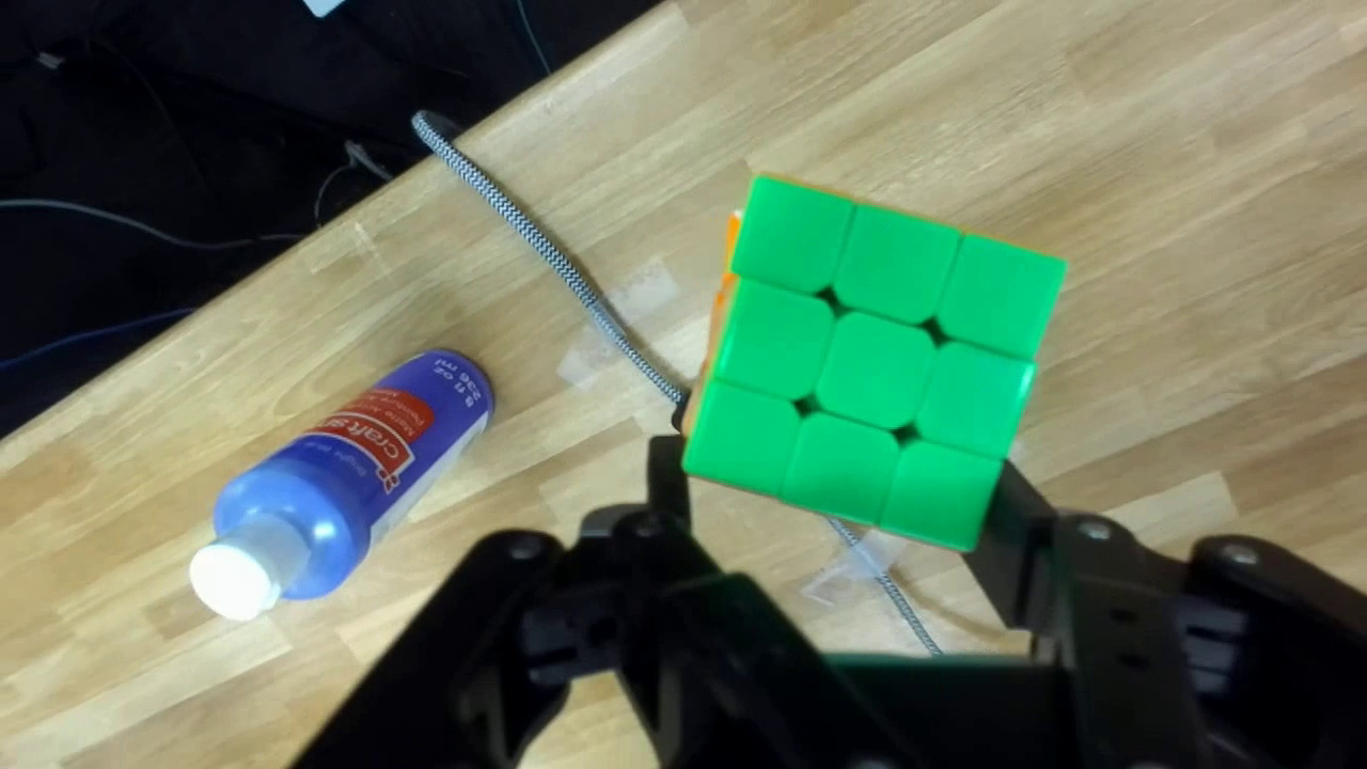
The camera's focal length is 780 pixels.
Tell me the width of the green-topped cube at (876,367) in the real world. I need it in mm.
About 19mm
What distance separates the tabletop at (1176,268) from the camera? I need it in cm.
About 32.5cm
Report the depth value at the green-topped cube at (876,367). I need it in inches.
About 5.6in
